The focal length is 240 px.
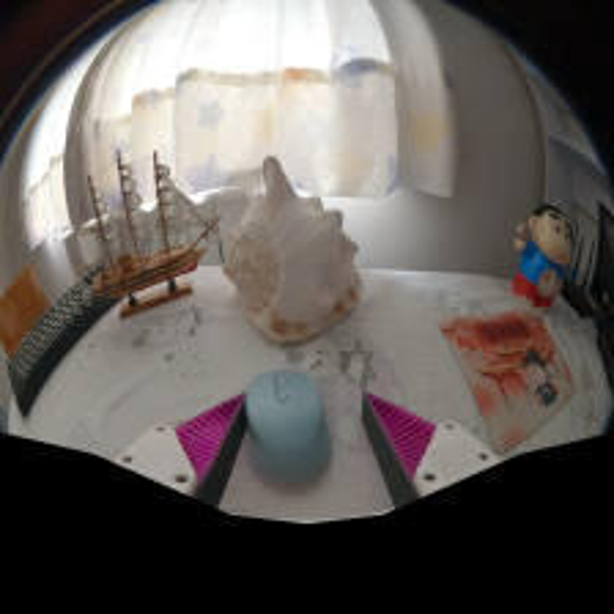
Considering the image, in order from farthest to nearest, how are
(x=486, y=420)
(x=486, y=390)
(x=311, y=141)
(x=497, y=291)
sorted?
(x=311, y=141), (x=497, y=291), (x=486, y=390), (x=486, y=420)

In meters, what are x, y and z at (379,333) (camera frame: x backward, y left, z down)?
(-0.276, -0.086, 0.032)

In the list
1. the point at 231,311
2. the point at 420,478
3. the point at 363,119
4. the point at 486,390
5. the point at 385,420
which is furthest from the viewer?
the point at 363,119

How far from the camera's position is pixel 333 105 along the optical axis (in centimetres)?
34.4

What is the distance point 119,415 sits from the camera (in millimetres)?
161

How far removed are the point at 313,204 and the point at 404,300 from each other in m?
0.188

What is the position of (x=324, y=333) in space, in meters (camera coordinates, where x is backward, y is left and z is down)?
(-0.276, -0.020, 0.031)

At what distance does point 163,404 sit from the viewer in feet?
0.608

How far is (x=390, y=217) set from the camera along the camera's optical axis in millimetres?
555

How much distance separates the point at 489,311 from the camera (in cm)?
30.7

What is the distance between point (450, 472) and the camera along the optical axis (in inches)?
2.31

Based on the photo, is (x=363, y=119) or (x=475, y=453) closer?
(x=475, y=453)

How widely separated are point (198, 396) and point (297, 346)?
0.116 metres

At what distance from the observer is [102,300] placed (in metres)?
0.271

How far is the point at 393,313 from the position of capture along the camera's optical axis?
30.6cm

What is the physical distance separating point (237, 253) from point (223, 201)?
298 mm

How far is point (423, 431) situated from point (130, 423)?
0.788ft

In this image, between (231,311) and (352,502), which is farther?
(231,311)

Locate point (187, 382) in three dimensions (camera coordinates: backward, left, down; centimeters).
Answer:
(-21.0, 12.0, 7.6)

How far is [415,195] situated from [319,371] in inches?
20.14

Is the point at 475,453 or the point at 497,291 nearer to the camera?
the point at 475,453

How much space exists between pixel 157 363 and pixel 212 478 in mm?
202

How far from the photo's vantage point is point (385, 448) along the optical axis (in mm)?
96
